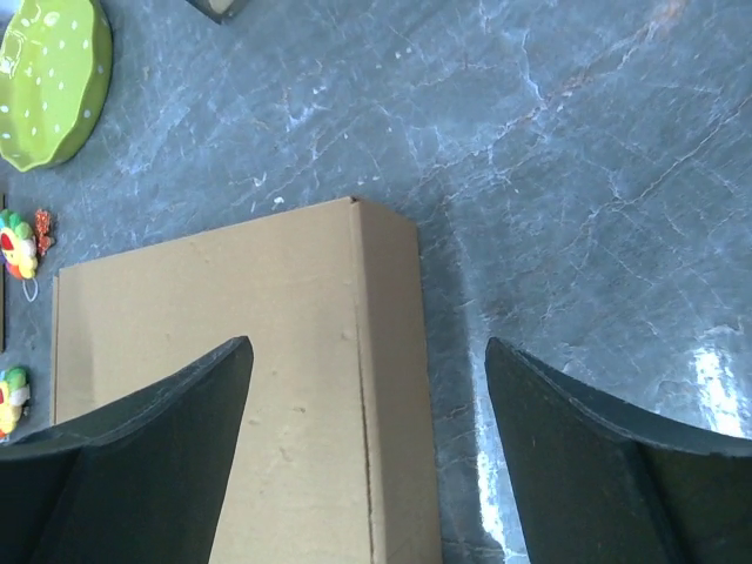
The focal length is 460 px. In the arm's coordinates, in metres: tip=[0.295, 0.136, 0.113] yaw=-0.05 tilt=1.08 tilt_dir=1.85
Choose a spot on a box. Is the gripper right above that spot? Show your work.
Box: at (333, 487)
Spot straight below the gripper: (471, 343)
Offset right in the image: about -0.043 m
Offset up in the image: about -0.061 m
Image right, in the arm's axes = (cos(yaw), sin(yaw)) = (cos(-0.05), sin(-0.05)) = (0.999, -0.050)
Image up, in the arm's axes = (-sin(yaw), cos(yaw)) = (0.050, 0.999)
Move = offset right * image right + offset up * image up = -0.043 * (0.999, -0.050) + (-0.061) * (0.050, 0.999) = (-0.046, -0.059) m
Target = tip + move = (0.295, 0.136) + (-0.046, -0.059) = (0.249, 0.077) m
Distance to move = sqrt((-0.046)^2 + (-0.059)^2) = 0.075 m
Lined up (within 0.02 m)? 0.075 >= 0.02, so no
